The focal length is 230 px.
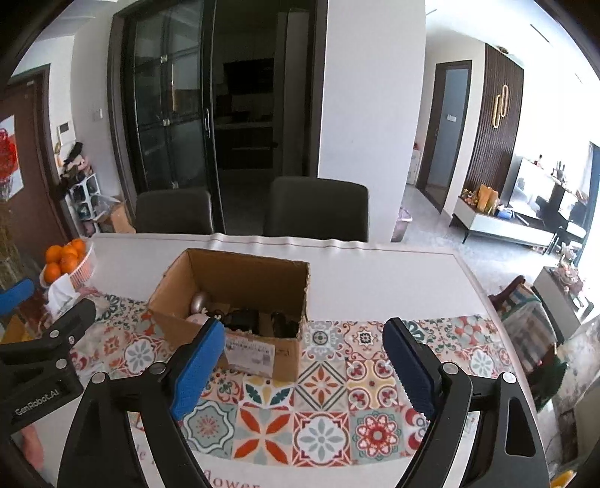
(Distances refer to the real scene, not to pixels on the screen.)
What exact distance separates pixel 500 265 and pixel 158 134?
3.398m

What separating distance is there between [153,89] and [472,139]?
300.1cm

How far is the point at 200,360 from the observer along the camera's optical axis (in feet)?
0.280

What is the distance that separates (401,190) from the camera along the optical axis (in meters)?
1.434

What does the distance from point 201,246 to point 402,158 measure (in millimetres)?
1294

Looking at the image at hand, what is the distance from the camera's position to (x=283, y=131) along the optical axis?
1416mm

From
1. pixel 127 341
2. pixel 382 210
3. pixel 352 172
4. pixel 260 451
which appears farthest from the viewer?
pixel 382 210

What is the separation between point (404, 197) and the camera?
2.946 meters

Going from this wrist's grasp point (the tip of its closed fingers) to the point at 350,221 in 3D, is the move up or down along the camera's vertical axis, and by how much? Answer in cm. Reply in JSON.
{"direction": "up", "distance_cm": 17.1}

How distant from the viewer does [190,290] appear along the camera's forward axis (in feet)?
1.357

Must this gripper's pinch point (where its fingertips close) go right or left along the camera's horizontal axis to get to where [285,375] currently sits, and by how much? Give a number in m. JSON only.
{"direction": "left", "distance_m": 0.029}

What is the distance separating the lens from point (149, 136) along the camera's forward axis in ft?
4.166

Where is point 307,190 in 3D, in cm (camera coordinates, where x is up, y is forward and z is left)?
(24.2, 80.4, -1.6)

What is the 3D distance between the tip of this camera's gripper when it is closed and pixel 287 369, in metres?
0.229

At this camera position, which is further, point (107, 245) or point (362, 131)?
point (362, 131)

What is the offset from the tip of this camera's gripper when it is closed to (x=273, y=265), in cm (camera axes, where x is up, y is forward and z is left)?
(2.5, 25.0, 5.0)

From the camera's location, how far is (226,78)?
7.870 feet

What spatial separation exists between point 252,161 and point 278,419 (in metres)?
3.383

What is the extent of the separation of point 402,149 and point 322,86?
2.055ft

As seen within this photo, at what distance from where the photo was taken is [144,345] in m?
0.376

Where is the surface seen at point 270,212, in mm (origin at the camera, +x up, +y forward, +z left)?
(168, 832, 119)

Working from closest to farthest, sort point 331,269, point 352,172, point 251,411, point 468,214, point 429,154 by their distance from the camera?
point 251,411 < point 331,269 < point 352,172 < point 468,214 < point 429,154

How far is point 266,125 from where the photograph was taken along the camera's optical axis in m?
2.821

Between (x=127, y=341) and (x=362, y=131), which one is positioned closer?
(x=127, y=341)

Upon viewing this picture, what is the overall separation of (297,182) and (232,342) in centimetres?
64.8

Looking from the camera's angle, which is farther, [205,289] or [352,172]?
[352,172]

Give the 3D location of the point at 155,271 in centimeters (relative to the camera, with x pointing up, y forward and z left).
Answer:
(-3.8, 55.2, 41.2)
